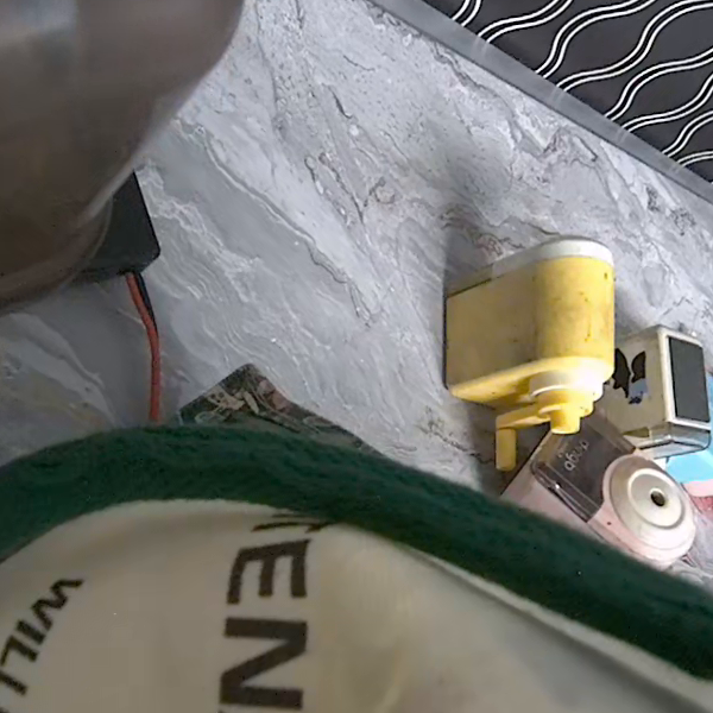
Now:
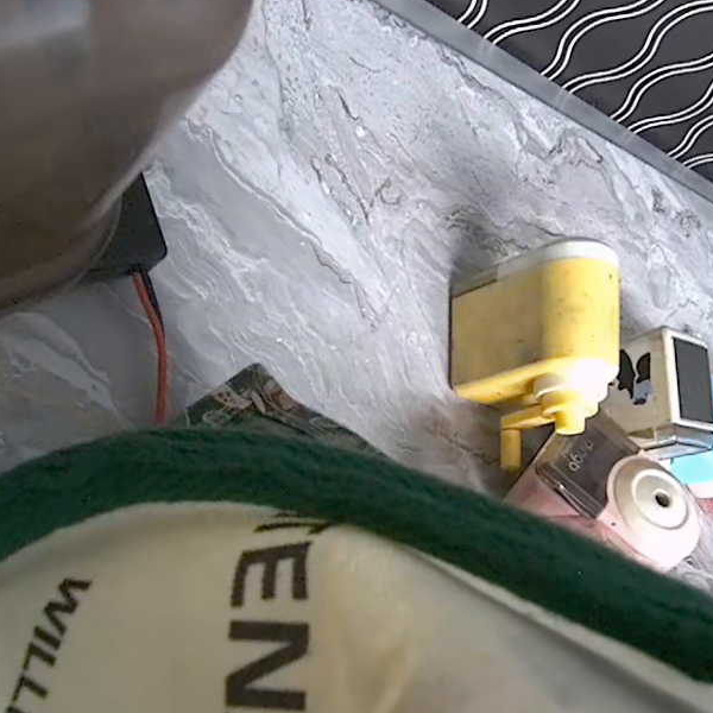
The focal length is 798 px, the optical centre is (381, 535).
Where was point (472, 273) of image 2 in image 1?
[466, 273]
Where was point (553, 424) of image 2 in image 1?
[548, 424]
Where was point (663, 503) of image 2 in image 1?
[659, 502]
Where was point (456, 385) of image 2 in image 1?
[452, 385]
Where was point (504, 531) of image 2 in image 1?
[502, 528]
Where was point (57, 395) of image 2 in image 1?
[50, 396]
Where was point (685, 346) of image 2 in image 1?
[679, 345]
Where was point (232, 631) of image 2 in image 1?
[227, 629]
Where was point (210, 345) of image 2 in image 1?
[204, 346]
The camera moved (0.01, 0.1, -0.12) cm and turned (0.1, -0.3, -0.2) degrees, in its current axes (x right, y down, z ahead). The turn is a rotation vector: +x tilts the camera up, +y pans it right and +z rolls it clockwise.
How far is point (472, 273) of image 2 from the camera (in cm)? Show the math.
Match in image 1: (466, 273)
Lens distortion: small, but non-square pixels can throw off triangulation
Depth ≈ 44.9 cm
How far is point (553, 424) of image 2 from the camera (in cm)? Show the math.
Match in image 1: (548, 424)
Lens distortion: small, but non-square pixels can throw off triangulation
Depth ≈ 43.1 cm
